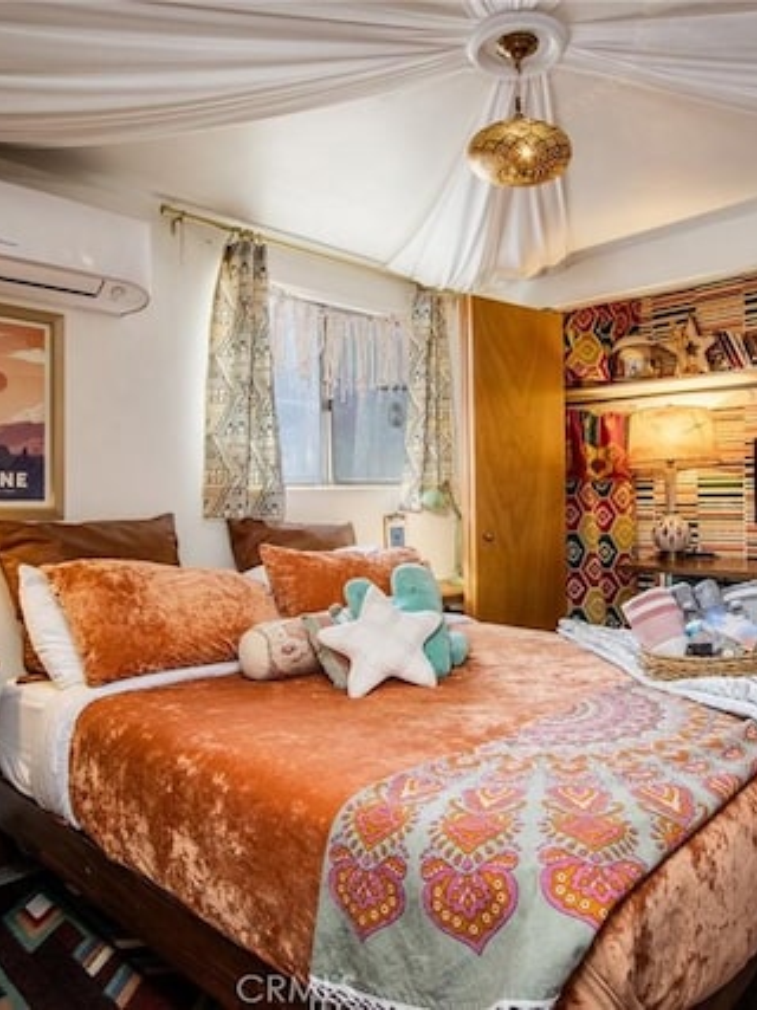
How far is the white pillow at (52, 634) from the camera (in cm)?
224.8
